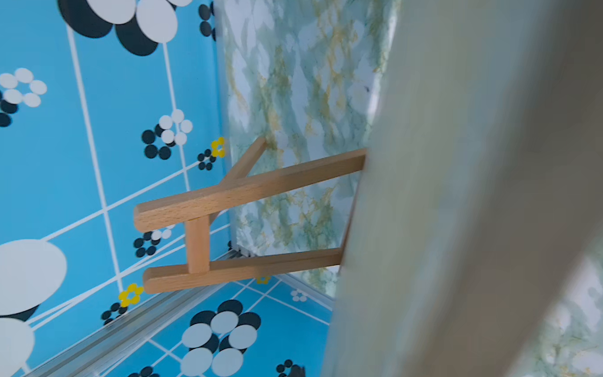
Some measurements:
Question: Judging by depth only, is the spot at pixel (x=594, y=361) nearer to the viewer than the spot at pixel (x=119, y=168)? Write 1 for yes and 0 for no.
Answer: 1

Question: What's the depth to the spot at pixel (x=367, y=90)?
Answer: 35.2 cm.

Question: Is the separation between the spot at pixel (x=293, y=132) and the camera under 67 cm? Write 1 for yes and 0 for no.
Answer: 1

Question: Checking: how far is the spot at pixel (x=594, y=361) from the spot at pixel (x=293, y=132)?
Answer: 43.7 cm.

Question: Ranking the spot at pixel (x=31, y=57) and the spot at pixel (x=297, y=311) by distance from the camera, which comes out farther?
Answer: The spot at pixel (x=297, y=311).

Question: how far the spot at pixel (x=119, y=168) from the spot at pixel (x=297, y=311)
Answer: 35.4 cm.

